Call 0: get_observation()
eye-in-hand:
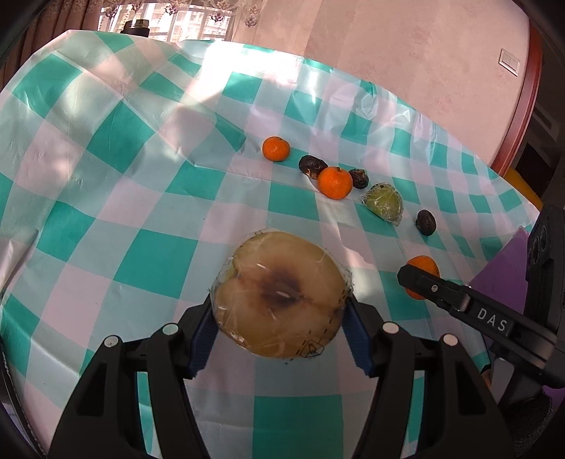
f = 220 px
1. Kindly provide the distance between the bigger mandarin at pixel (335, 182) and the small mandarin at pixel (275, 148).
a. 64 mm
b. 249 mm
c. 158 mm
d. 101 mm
d. 101 mm
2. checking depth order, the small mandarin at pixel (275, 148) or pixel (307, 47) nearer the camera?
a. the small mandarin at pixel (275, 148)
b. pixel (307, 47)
a. the small mandarin at pixel (275, 148)
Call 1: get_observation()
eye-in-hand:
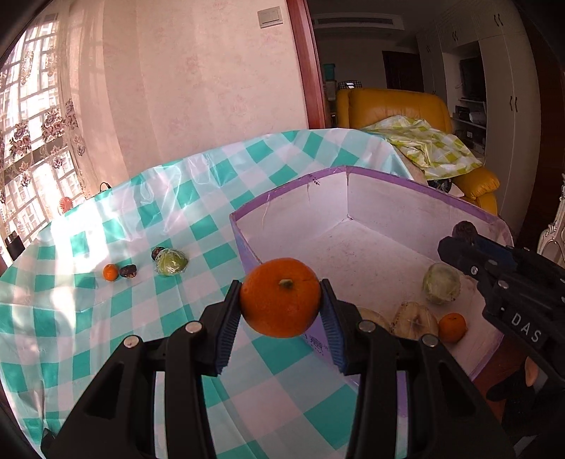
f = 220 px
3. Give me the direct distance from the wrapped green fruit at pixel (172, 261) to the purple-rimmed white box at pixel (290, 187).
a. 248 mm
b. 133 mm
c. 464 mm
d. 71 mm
a. 248 mm
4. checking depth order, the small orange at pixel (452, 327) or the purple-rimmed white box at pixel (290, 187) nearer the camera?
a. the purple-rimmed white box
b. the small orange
b. the small orange
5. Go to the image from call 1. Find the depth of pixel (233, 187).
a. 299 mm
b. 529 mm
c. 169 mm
b. 529 mm
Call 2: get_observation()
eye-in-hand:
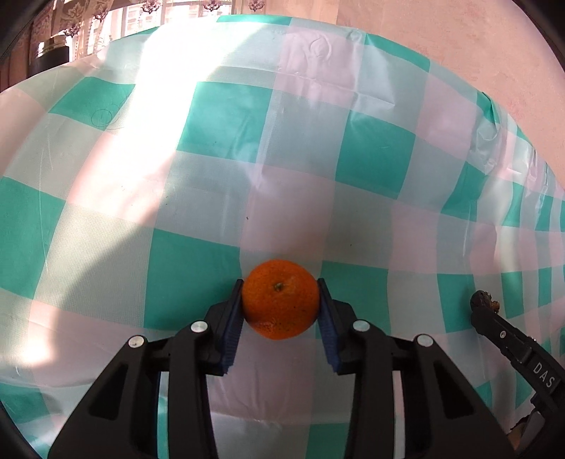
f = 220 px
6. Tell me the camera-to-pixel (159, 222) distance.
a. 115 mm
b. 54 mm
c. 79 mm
a. 115 mm
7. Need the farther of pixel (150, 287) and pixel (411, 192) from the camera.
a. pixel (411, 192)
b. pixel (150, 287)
a. pixel (411, 192)
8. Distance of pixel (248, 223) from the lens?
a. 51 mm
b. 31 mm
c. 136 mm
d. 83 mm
c. 136 mm
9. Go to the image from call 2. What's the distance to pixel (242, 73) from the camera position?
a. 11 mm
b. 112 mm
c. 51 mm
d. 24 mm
b. 112 mm
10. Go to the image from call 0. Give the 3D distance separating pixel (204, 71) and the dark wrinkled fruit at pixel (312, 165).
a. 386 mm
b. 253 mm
b. 253 mm
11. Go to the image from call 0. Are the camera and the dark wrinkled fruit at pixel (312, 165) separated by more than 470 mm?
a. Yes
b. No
b. No
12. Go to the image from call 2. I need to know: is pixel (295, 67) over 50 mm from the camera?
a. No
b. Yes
b. Yes
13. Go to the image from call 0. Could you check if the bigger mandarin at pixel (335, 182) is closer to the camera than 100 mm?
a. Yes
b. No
b. No
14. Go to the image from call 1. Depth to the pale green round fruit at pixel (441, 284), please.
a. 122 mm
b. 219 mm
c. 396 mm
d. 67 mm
b. 219 mm
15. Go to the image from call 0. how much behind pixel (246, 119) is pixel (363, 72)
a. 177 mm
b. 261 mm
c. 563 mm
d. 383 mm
d. 383 mm
